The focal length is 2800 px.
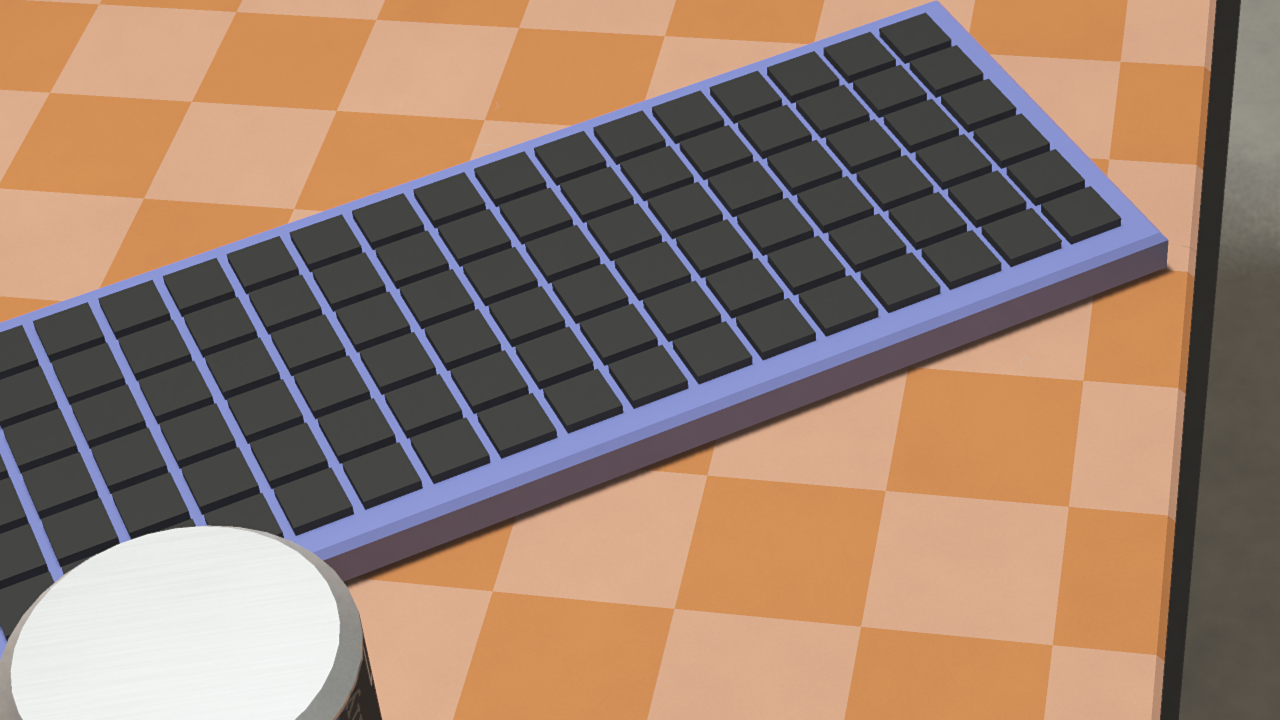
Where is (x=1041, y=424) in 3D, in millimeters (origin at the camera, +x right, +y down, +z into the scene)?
(106, 17, 741)

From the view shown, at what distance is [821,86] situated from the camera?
82.7 centimetres

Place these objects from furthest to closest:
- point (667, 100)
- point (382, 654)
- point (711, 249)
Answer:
point (667, 100)
point (711, 249)
point (382, 654)

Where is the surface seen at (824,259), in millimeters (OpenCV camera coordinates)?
(51, -28, 770)

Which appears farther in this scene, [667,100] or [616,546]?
[667,100]

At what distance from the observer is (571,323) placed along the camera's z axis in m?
0.76

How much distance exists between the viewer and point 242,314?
2.531 ft

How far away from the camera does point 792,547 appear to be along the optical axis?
71.5cm

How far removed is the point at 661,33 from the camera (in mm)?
880

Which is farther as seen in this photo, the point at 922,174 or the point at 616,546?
the point at 922,174

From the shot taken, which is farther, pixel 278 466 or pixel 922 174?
pixel 922 174

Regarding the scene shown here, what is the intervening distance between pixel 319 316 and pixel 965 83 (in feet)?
0.67

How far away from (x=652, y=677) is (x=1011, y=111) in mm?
222

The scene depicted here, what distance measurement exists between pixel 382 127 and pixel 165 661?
12.91 inches

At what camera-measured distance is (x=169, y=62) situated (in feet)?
2.92

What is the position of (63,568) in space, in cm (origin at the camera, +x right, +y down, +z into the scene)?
(-14.6, 5.3, 70.6)

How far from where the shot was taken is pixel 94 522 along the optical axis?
0.72 m

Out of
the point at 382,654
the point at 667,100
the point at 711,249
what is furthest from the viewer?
the point at 667,100

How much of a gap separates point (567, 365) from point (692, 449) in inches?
1.58

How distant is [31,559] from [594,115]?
0.24 m

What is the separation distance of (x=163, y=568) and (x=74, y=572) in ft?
0.06

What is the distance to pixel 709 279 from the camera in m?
0.77

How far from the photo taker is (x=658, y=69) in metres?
0.87
